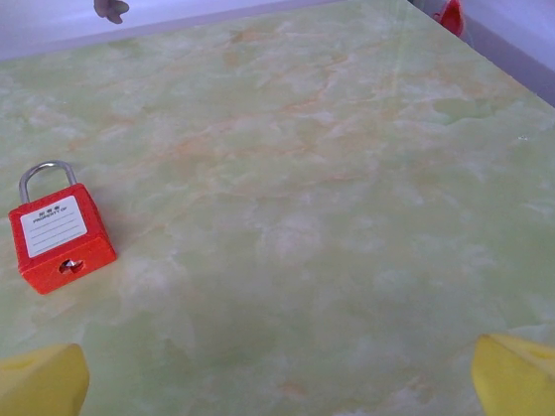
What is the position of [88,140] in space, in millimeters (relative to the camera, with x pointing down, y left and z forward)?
(-47, 130, 263)

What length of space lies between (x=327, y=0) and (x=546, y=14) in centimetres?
21.9

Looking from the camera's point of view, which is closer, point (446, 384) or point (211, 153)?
point (446, 384)

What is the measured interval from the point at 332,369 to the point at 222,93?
0.215 metres

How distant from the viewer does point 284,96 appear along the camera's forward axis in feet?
0.942

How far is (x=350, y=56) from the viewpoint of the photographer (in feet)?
1.063

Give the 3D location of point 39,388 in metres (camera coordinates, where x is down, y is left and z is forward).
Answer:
(0.037, 0.048, 0.077)

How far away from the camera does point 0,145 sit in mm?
264

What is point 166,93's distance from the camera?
0.976 ft

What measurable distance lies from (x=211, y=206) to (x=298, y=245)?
0.183 ft

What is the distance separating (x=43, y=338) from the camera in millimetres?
170

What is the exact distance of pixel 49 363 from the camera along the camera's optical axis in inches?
3.16

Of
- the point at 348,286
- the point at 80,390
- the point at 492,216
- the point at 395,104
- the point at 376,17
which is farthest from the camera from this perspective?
the point at 376,17

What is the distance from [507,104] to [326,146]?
13.5 centimetres

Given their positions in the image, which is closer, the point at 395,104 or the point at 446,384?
the point at 446,384

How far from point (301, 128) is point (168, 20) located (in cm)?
24.1

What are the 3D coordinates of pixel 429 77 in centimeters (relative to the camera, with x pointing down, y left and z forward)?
(-10.0, -11.6, 29.6)

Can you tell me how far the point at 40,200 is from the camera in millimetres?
198

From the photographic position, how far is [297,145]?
25.0 centimetres

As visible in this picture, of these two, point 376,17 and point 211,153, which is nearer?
point 211,153

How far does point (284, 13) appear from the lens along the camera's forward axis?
1.273ft

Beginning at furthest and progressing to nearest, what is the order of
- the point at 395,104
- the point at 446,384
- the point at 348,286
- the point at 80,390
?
the point at 395,104 → the point at 348,286 → the point at 446,384 → the point at 80,390

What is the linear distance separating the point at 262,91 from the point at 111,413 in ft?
0.748
